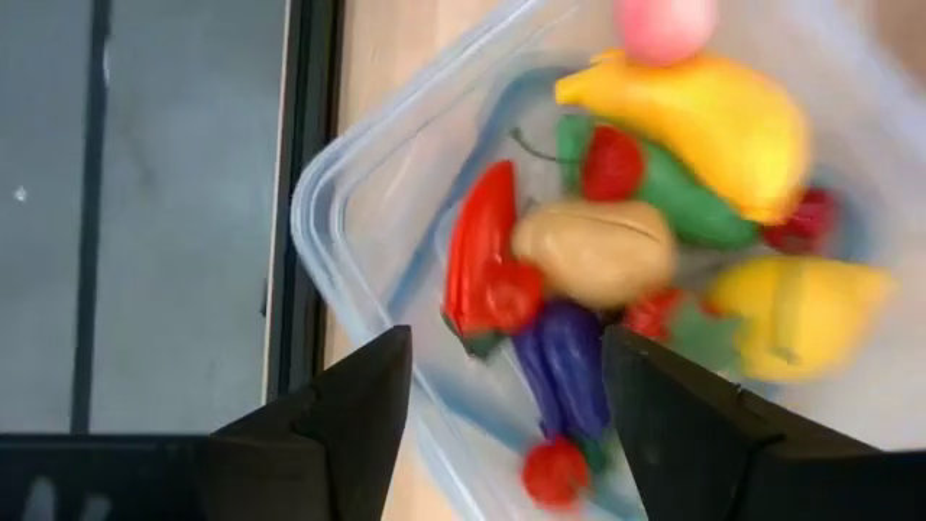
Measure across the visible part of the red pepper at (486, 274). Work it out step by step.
Real size ≈ 5.5 cm
Opposite edges: (467, 195), (502, 334)
Size in pixels = √((502 - 467)² + (334 - 195)²) = 143 px
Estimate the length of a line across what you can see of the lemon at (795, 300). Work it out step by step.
Real size ≈ 4.0 cm
Opposite edges: (795, 255), (795, 381)
Size in pixels = 381 - 255 = 126 px
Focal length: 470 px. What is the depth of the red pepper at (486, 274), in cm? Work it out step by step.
Distance from the camera = focal length × real size / size in pixels = 470 × 5.5 / 143 = 18.1 cm
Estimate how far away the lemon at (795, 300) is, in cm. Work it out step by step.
Distance from the camera = focal length × real size / size in pixels = 470 × 4.0 / 126 = 14.9 cm
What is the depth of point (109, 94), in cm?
133.6
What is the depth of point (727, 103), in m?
0.146
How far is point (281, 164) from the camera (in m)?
0.233
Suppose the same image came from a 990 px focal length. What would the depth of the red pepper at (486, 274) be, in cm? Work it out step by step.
Distance from the camera = focal length × real size / size in pixels = 990 × 5.5 / 143 = 38.1 cm
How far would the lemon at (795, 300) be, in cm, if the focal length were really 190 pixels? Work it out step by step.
Distance from the camera = focal length × real size / size in pixels = 190 × 4.0 / 126 = 6.0 cm
